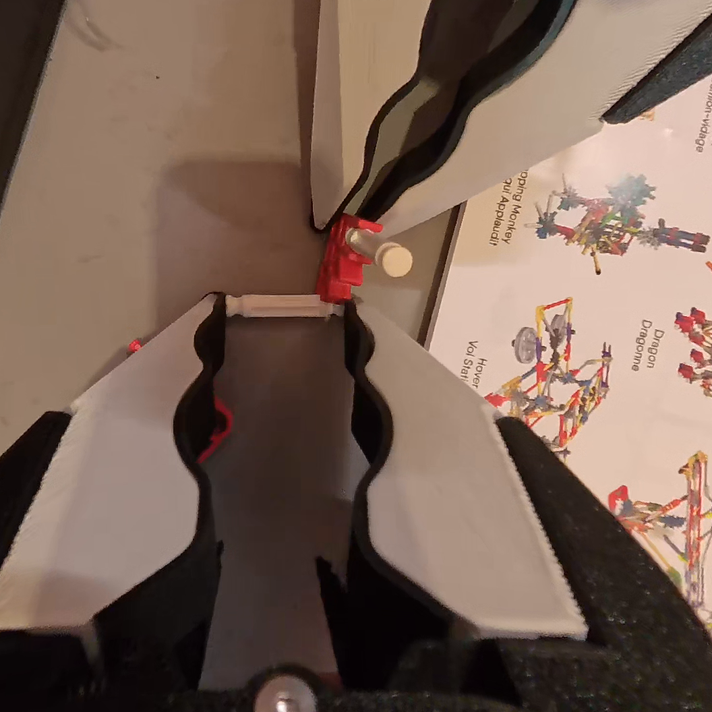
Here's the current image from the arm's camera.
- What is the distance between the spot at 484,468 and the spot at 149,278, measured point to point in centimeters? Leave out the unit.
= 10.7
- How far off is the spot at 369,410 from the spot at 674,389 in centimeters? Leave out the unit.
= 9.5
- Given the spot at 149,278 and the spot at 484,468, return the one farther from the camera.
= spot at 149,278
